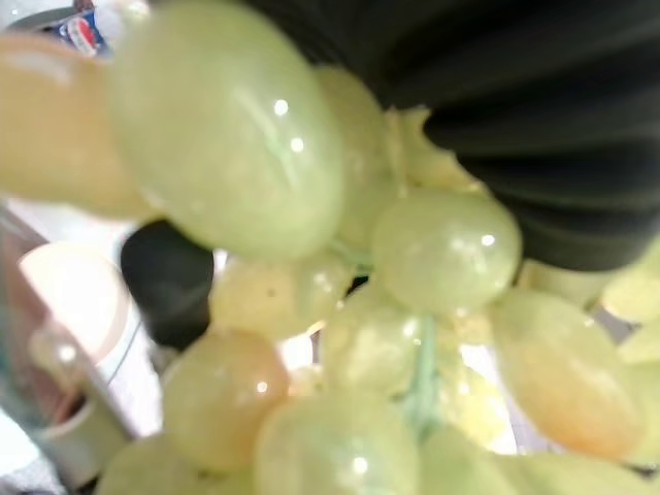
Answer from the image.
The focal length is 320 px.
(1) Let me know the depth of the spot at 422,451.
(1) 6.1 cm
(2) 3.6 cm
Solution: (1)
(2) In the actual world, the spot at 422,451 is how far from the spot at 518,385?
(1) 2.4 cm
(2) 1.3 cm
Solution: (1)
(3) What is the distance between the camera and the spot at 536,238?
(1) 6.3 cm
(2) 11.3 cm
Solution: (1)
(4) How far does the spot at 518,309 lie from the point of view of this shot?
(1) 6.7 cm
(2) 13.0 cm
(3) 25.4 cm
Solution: (1)
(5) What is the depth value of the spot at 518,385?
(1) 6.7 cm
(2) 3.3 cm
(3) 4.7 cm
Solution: (1)
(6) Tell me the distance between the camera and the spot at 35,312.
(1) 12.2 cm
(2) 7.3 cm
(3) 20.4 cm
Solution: (2)
